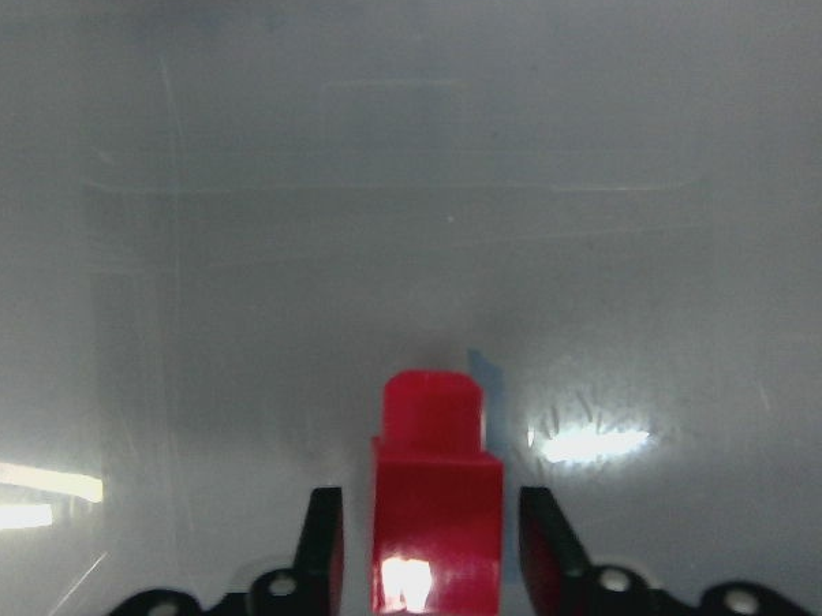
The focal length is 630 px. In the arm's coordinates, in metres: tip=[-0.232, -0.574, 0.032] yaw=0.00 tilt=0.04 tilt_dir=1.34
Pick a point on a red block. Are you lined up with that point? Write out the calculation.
Red block: at (437, 512)
Spot straight below the gripper: (437, 517)
Error right in the picture ≈ -0.001 m
Error up in the picture ≈ 0.006 m
Picture right, in the arm's axes = (cos(yaw), sin(yaw)) = (cos(0.00), sin(0.00)) = (1.000, 0.000)
Picture up, in the arm's axes = (-sin(yaw), cos(yaw)) = (0.000, 1.000)
Move = error right · picture right + error up · picture up = -0.001 · (1.000, 0.000) + 0.006 · (0.000, 1.000) = (-0.001, 0.006) m
New position = tip + move = (-0.232, -0.574) + (-0.001, 0.006) = (-0.233, -0.568) m
Distance to move = √((-0.001)² + 0.006²) = 0.006 m
Lined up (within 0.02 m)? 0.006 < 0.02, so yes
